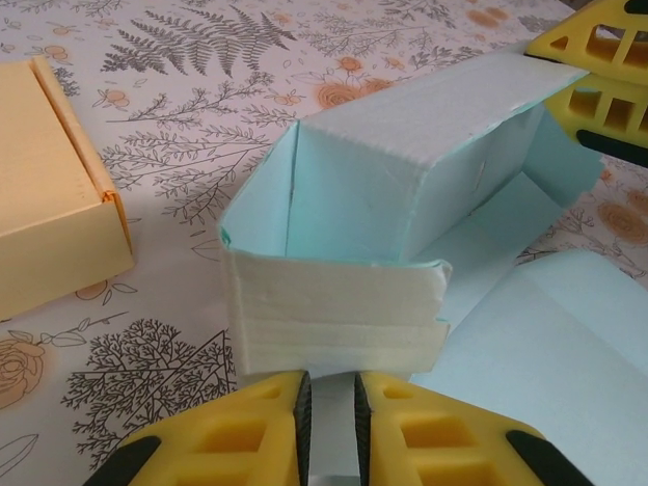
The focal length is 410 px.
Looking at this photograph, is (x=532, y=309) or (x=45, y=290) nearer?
(x=45, y=290)

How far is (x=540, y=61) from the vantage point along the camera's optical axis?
14.7 centimetres

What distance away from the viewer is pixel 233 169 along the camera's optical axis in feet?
0.765

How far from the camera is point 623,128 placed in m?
0.139

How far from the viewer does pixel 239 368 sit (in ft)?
0.296

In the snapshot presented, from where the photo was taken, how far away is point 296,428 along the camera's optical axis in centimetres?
6.8

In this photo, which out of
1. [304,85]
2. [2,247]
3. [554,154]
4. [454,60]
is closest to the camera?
[2,247]

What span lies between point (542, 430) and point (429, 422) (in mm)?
145

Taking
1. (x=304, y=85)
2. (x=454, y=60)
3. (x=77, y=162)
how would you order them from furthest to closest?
(x=454, y=60), (x=304, y=85), (x=77, y=162)

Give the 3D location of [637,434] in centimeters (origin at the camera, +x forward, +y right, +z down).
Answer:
(18.8, 14.7, 9.0)

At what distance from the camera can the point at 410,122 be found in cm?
9.8

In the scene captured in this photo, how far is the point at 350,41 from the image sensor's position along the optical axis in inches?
14.21

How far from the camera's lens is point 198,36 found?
1.017 feet

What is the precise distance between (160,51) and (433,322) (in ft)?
0.952

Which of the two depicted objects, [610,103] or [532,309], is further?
[532,309]

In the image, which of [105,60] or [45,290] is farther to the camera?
[105,60]

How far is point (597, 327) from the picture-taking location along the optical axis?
22.2 cm

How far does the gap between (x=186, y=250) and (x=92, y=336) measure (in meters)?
0.054

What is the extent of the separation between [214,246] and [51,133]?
0.268ft

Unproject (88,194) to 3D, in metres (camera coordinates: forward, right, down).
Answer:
(0.148, -0.087, -0.018)

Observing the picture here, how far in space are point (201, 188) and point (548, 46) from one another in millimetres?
171

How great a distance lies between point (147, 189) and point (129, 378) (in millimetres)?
99

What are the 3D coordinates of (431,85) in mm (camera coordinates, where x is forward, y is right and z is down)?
(120, 32, -47)
